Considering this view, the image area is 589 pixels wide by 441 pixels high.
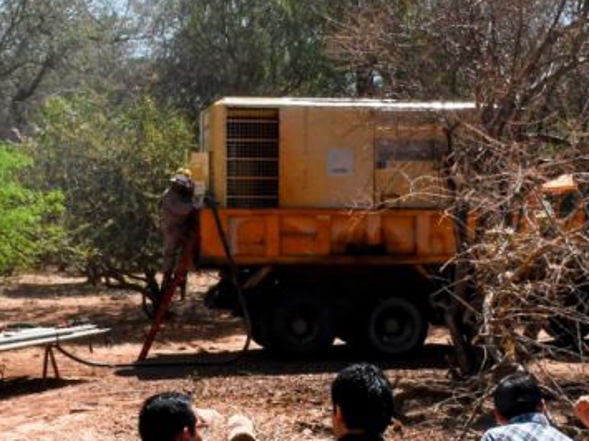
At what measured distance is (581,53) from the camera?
42.2 feet

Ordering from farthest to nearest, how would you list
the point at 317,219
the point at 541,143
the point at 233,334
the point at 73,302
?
the point at 73,302 → the point at 233,334 → the point at 317,219 → the point at 541,143

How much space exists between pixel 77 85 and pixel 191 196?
2300 centimetres

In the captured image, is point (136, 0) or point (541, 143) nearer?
point (541, 143)

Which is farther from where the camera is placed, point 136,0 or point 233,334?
point 136,0

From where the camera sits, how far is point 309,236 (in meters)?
14.5

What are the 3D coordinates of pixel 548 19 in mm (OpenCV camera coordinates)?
(2395, -1904, 12869)

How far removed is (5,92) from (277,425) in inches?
1081

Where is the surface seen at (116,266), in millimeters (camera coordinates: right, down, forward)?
(-2667, 684, 19940)

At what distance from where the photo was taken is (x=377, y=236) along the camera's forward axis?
14631 mm

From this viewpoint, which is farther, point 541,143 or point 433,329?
point 433,329

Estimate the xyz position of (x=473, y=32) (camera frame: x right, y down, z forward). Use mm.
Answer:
(1682, -1772, 12772)

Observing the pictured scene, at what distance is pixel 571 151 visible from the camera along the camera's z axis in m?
10.7

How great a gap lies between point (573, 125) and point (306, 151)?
152 inches

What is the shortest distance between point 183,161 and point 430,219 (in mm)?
6134

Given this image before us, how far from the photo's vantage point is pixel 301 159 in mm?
14616

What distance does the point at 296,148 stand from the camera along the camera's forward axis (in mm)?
14578

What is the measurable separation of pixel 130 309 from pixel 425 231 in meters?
8.23

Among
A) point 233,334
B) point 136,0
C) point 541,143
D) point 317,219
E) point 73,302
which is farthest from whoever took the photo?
point 136,0

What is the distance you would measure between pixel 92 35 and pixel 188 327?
19.1 metres

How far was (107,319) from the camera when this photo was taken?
20.4m

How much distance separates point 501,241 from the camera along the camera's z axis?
10.3 m

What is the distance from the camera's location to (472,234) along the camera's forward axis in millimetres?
11904
